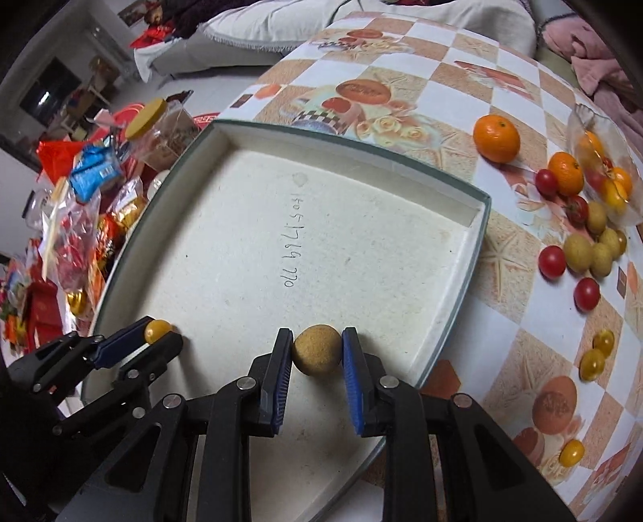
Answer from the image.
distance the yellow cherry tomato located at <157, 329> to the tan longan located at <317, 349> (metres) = 0.114
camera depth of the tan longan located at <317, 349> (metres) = 0.108
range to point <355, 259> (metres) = 0.140
